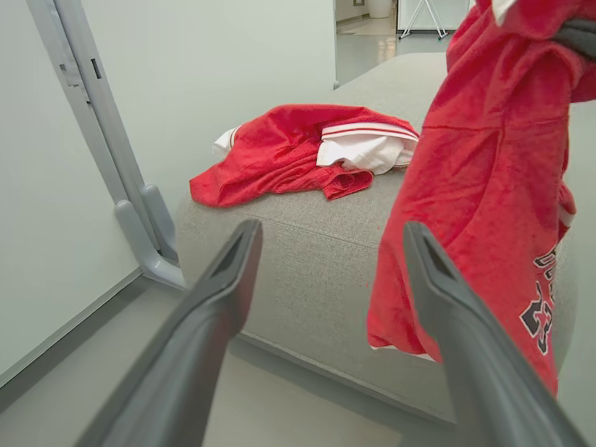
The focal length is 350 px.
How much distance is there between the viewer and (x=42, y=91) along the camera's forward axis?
564 mm

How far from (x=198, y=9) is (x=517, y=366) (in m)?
0.906

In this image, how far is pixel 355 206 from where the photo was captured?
1.384 feet

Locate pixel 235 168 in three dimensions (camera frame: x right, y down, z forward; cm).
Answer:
(-8.2, -7.3, 47.3)

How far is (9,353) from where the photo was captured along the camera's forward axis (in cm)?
60.5

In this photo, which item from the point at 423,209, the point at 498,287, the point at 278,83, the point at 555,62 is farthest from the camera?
the point at 278,83

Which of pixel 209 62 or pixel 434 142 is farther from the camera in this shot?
pixel 209 62

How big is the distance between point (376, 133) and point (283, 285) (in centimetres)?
22.2

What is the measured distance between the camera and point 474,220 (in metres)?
0.181

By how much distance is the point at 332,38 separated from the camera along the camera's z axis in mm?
1298

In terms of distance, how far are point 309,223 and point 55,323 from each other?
0.542 metres

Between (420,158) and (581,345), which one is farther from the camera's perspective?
(581,345)

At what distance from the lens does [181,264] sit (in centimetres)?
58.5

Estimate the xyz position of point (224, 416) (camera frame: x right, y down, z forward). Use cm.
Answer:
(-11.6, 31.0, 57.8)

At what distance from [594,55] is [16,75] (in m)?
0.690

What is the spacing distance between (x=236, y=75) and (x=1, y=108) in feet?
1.737

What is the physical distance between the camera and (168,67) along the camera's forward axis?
0.746 meters

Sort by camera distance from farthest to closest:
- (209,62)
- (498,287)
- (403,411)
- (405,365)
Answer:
(209,62), (403,411), (405,365), (498,287)

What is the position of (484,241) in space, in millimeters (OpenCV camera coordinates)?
(98, 10, 179)

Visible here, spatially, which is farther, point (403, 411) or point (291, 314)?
point (403, 411)

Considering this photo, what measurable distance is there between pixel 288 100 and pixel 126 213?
0.643 metres

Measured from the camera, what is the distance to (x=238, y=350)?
673 millimetres

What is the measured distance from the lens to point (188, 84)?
0.800 meters
